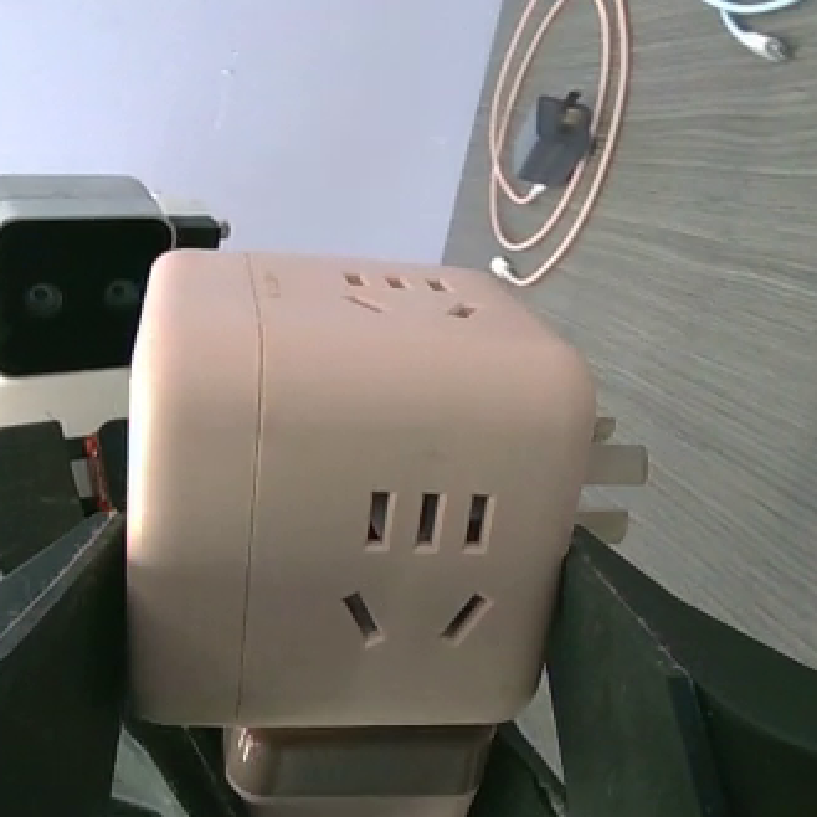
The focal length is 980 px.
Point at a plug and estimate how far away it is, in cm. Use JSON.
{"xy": [363, 433], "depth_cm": 11.8}
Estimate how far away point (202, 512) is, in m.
0.118
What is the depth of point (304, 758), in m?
0.141
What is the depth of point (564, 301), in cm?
48.2
